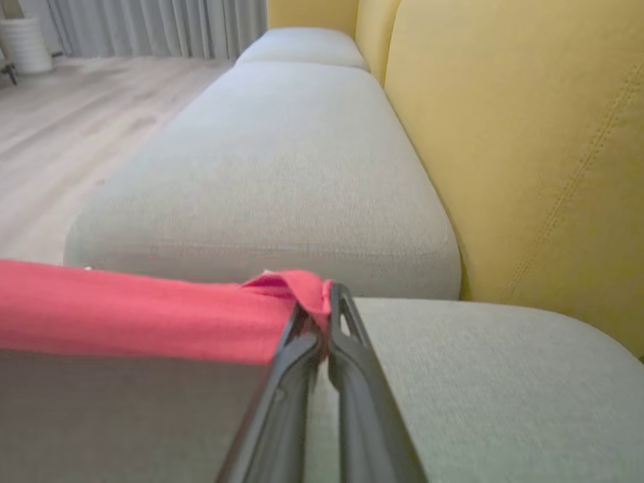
Please report the distance between the lens and the point at (613, 18). From where the picture was taken, the point at (613, 18) is about 28.7 cm away.
How far back is the point at (131, 246) relative to the point at (563, 25), as seen by the camera? The offset in depth of the point at (131, 246) relative to the point at (563, 25) is 7.0 cm.
89 cm: is the point at (178, 243) farther than that from the camera? True or false? false
Who is nearer to the camera, the point at (438, 184) or the point at (278, 116)? Comparing the point at (438, 184) with the point at (278, 116), the nearer to the camera is the point at (438, 184).
Where along the depth axis is the point at (502, 82), counting from the camera? The camera sees the point at (502, 82) at a depth of 43.4 cm.
How far apart, point to point, are the point at (613, 18) and the point at (178, 243)? The actual distance between the point at (613, 18) and the point at (178, 243) is close to 49.1 cm.
In the actual world, the point at (502, 82) is how far from the point at (131, 246)? The distance separating the point at (502, 82) and the point at (131, 246) is roughly 51.3 cm.
